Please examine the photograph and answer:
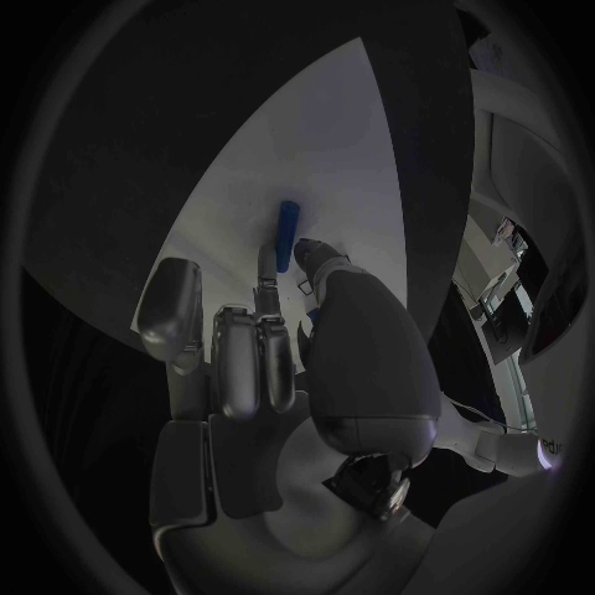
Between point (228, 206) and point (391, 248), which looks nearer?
point (228, 206)

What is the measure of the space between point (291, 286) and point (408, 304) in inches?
9.10

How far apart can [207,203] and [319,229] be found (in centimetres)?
9.6

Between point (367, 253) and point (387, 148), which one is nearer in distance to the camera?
point (387, 148)

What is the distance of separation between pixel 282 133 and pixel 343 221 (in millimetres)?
80

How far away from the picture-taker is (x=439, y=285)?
0.818ft

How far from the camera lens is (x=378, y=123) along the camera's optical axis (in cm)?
8.5

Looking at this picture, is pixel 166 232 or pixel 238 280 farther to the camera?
pixel 238 280

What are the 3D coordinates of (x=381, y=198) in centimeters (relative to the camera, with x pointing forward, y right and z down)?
(12.8, 7.9, -7.1)

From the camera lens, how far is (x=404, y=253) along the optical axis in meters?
0.18

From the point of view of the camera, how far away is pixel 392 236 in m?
0.16

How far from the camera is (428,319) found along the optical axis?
35.2 centimetres

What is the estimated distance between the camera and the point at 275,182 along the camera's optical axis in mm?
110

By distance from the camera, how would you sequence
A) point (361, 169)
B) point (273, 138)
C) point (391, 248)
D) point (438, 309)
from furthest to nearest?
point (438, 309), point (391, 248), point (361, 169), point (273, 138)

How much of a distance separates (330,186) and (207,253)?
11.7cm

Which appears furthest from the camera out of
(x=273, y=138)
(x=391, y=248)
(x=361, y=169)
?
(x=391, y=248)

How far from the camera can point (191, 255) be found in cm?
13.7

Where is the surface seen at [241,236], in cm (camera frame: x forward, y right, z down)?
(13.7, -4.5, -4.2)

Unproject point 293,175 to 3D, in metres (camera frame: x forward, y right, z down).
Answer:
(0.108, 0.000, -0.071)

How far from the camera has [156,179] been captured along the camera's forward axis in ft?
0.29

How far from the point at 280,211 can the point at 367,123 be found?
8.4 cm

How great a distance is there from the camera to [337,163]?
0.344 ft

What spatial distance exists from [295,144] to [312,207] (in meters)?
0.04
